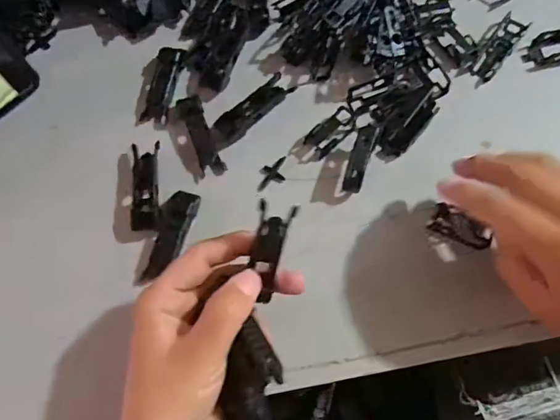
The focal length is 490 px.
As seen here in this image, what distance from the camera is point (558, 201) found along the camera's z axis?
0.250 m

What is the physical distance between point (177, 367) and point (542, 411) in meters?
0.305

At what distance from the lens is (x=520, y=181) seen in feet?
0.867

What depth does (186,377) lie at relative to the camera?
237 millimetres

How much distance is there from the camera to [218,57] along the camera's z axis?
1.246 feet

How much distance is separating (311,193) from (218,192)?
0.066 metres

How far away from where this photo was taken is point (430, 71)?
373 millimetres

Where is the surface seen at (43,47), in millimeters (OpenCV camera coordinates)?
(-190, -130, 394)

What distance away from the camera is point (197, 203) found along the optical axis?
1.125 feet

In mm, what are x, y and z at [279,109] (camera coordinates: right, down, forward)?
(0, -75, 367)

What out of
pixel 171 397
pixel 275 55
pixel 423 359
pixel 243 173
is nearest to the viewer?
pixel 171 397

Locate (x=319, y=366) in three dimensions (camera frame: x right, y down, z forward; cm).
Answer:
(2.5, 9.8, 30.7)

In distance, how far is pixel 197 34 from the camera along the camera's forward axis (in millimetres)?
389

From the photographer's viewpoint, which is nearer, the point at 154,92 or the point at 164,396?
the point at 164,396

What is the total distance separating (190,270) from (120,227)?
103 mm

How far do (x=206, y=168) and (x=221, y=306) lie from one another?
0.442 feet

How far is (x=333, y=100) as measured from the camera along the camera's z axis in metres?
0.371

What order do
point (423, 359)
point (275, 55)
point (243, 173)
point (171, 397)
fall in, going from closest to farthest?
1. point (171, 397)
2. point (423, 359)
3. point (243, 173)
4. point (275, 55)

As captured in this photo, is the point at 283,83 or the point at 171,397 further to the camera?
the point at 283,83

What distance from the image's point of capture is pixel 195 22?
0.393 m

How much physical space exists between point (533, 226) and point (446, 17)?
20.5 centimetres

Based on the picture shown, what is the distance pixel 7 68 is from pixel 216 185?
0.186 m

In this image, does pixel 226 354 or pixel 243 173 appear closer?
pixel 226 354
